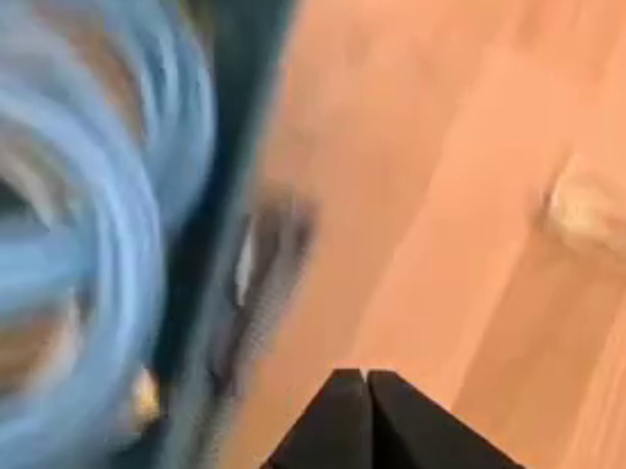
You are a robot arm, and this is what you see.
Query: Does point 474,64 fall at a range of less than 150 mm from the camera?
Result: Nope.
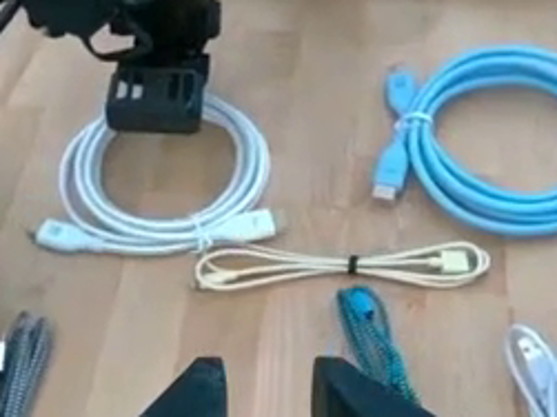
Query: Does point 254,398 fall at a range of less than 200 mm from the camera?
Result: Nope.
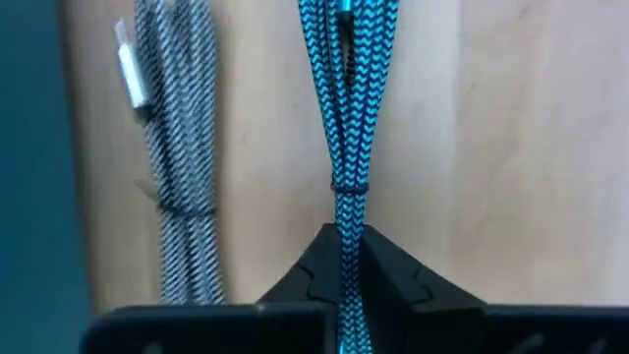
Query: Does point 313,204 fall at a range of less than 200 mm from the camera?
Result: Yep.
